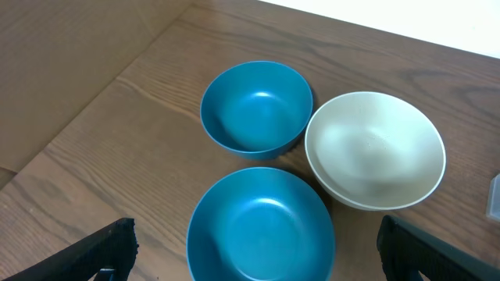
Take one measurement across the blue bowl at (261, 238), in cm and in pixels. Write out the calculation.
Physical size ≈ 16.7 cm
Edges: (190, 224), (331, 224)
Size in the image = 331 − 190 = 141 px
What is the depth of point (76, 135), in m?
0.474
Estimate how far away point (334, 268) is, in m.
0.316
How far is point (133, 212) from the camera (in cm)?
38.4
